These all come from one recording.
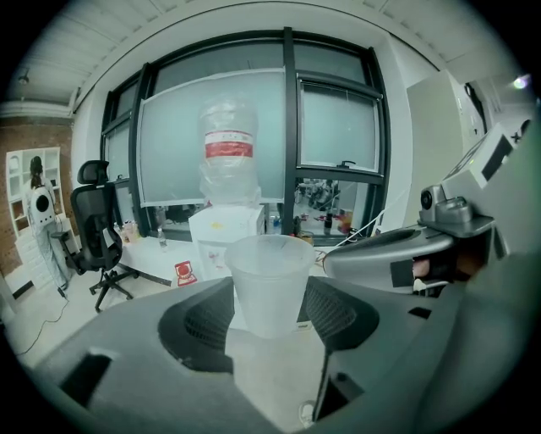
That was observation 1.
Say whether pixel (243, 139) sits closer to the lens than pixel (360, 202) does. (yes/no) yes
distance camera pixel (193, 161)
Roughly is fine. 99 centimetres
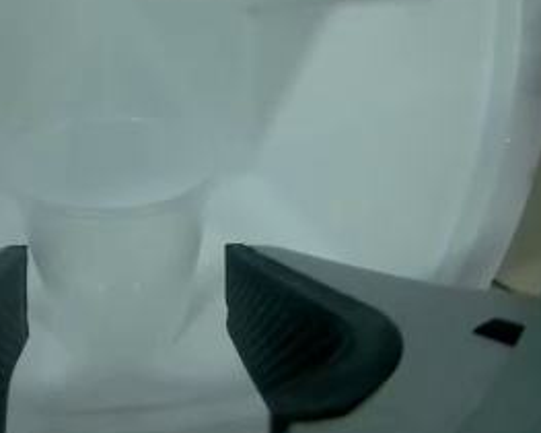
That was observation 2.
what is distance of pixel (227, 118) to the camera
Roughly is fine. 21 centimetres
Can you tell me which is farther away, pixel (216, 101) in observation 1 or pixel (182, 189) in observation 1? pixel (182, 189) in observation 1
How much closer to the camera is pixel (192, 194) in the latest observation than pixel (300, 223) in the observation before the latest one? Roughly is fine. 126 centimetres
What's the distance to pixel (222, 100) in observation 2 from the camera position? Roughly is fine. 21 centimetres
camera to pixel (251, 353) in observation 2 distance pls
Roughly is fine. 10 centimetres
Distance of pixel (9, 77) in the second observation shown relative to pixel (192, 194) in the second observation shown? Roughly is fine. 15 centimetres
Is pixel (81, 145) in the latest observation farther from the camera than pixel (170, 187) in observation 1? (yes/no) no
